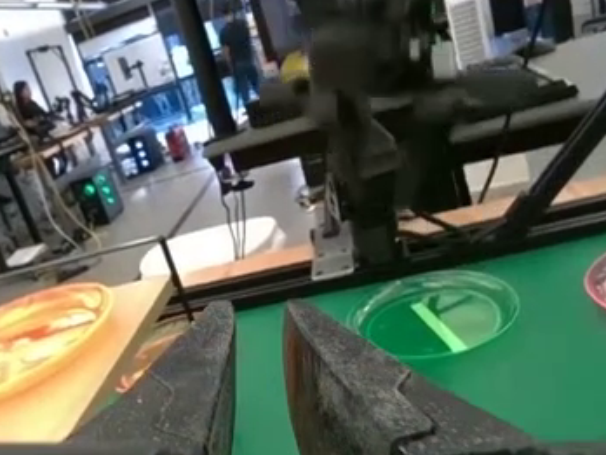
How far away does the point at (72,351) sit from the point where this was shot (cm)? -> 34.1
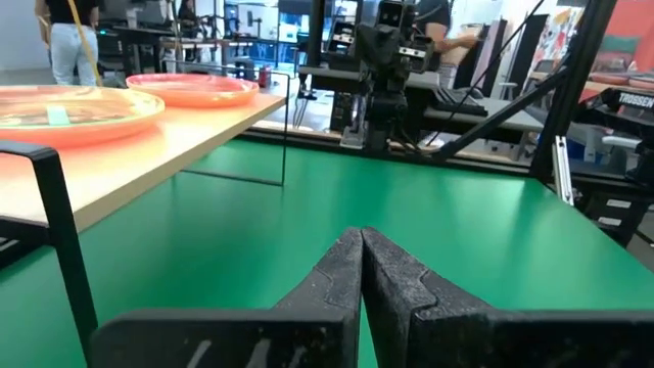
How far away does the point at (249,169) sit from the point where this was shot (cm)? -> 62.9
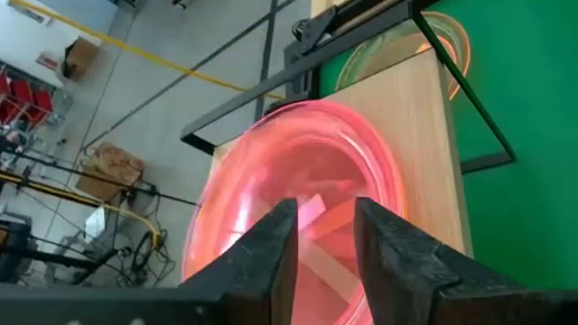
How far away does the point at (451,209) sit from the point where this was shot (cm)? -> 14.5
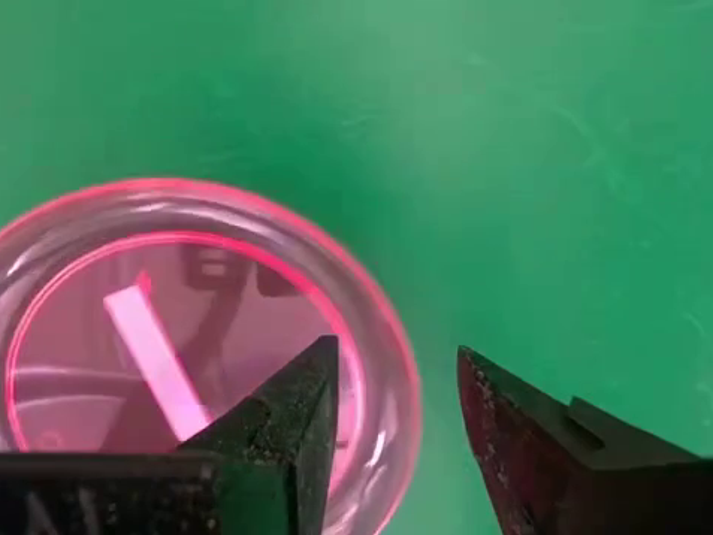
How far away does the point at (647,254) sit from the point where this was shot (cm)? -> 16.5
